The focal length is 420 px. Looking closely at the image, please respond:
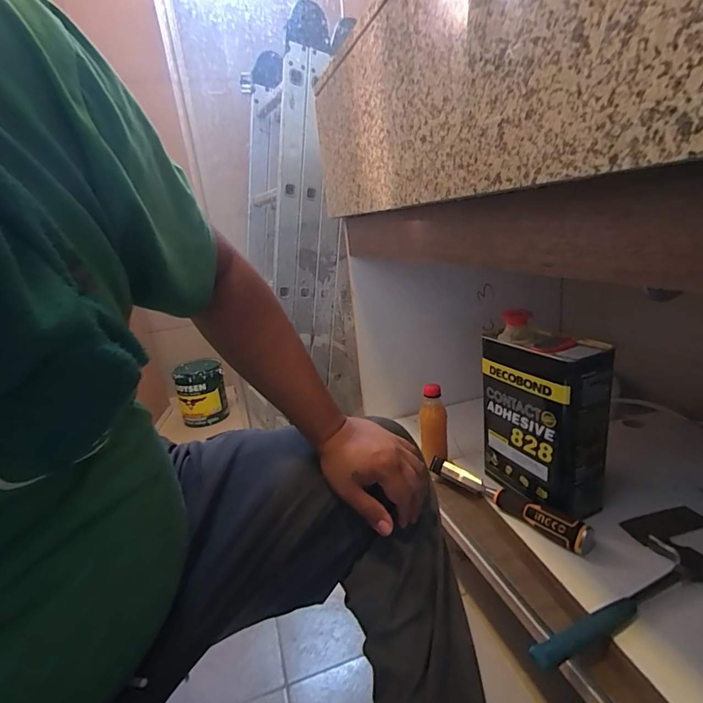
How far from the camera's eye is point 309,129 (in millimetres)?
1145

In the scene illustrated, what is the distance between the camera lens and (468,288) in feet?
3.283

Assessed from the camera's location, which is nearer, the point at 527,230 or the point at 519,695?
the point at 527,230

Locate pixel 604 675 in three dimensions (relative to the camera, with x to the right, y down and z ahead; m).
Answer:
(0.250, 0.321, 0.412)

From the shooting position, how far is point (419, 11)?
0.428 meters

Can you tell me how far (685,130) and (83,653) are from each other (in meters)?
0.445

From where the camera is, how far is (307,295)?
3.184 feet

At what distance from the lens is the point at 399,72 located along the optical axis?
0.490m

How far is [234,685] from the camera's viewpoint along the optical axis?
598 millimetres

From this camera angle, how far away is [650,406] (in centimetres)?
84.6

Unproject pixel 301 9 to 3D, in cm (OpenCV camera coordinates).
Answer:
(-9.7, -66.7, 81.2)

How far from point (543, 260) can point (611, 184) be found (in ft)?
0.279

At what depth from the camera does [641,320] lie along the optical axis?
0.814m

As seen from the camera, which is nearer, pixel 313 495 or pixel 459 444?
pixel 313 495

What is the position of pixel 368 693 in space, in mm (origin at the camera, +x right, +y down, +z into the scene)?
(23, 469, 570)

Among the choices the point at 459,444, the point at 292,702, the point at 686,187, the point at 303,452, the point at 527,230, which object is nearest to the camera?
the point at 686,187

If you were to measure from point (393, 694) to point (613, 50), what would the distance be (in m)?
0.565

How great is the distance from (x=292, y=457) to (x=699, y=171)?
43.6 cm

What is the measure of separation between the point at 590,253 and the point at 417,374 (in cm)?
68.9

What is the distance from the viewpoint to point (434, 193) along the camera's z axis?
0.464 m

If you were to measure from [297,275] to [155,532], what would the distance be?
72.4cm

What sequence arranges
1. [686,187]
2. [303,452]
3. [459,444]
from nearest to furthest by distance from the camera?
[686,187] < [303,452] < [459,444]

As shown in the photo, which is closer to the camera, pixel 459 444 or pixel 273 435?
pixel 273 435
